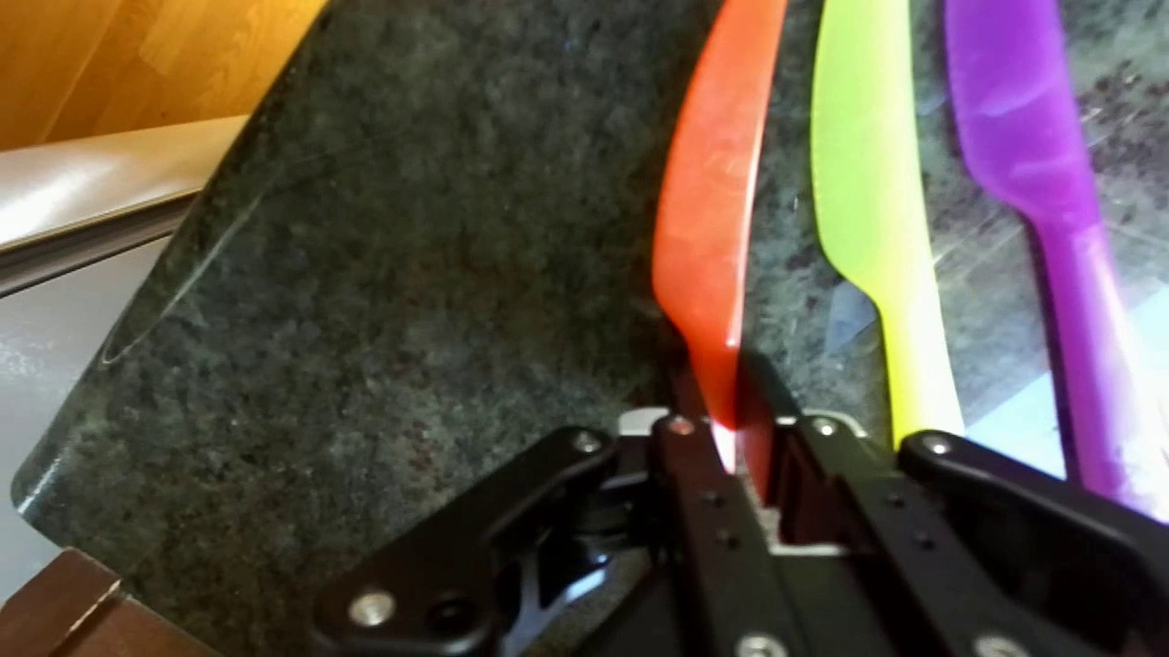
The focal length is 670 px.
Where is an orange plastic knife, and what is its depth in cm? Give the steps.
Location: (708, 185)
Edges: (657, 223), (748, 233)
Size in pixels = √((748 - 657)² + (233 - 223)²) = 92 px
Physical size ≈ 2.0 cm
Distance = focal length × physical size / size in pixels = 670 × 2.0 / 92 = 14.6 cm
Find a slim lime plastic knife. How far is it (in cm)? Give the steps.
Location: (866, 170)
Edges: (817, 228), (924, 214)
Size in pixels = √((924 - 817)² + (228 - 214)²) = 108 px
Physical size ≈ 2.4 cm
Distance = focal length × physical size / size in pixels = 670 × 2.4 / 108 = 14.9 cm
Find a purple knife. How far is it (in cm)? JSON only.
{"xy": [1016, 112], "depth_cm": 14.2}
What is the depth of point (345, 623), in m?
0.079
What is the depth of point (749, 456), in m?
0.149
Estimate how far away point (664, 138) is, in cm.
15.1
